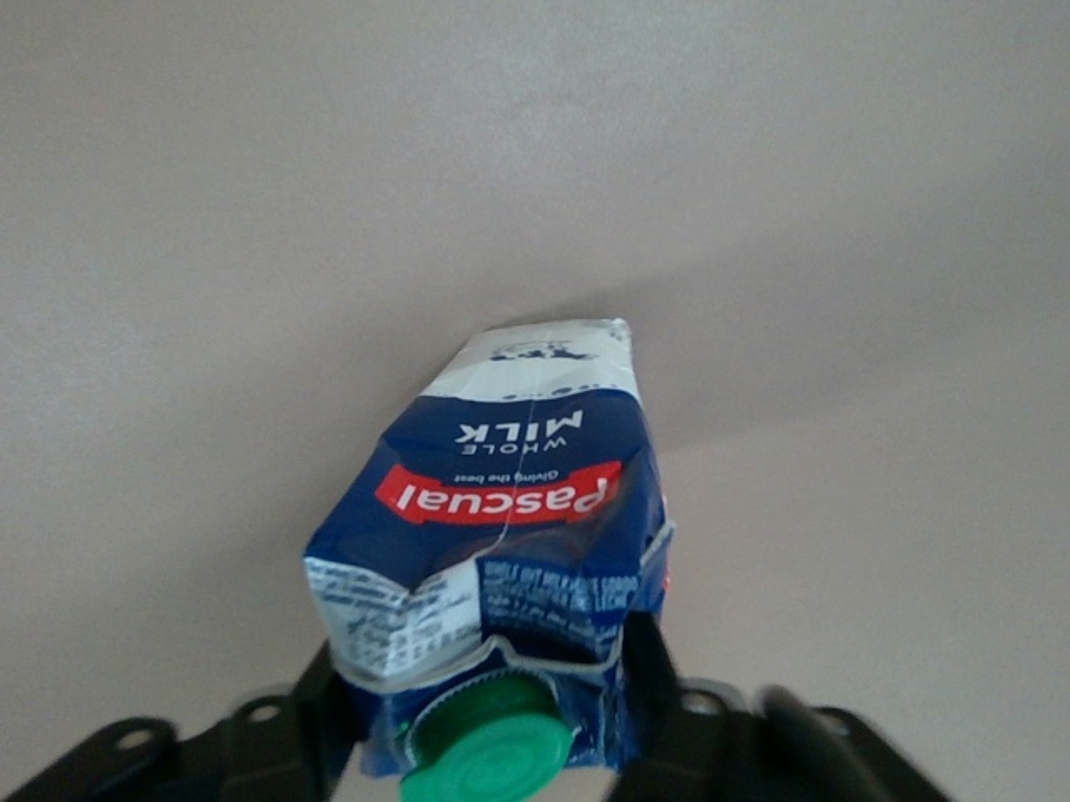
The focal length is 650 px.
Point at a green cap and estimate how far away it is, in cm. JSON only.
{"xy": [492, 742], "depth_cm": 11.7}
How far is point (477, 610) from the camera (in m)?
0.115
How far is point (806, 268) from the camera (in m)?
0.300
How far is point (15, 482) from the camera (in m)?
0.313
